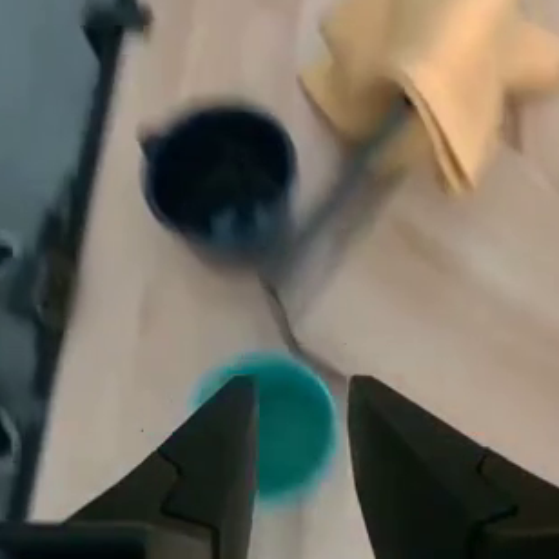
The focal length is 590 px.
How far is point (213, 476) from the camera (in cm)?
6.6
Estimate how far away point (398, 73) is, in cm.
28.6
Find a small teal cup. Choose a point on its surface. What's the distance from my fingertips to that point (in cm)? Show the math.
Where the fingertips would meet: at (311, 397), depth ≈ 10.9 cm
Small teal cup: at (293, 396), depth ≈ 33.1 cm
Forward = object depth - fingertip depth = 33.1 - 10.9 = 22.2 cm
Right of the fingertips ≈ 1.1 cm
Down from the fingertips ≈ 3.8 cm
Straight-line distance = sqrt(forward^2 + right^2 + down^2) = sqrt(22.2^2 + 1.1^2 + 3.8^2) = 22.5 cm
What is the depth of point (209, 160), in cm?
43.0
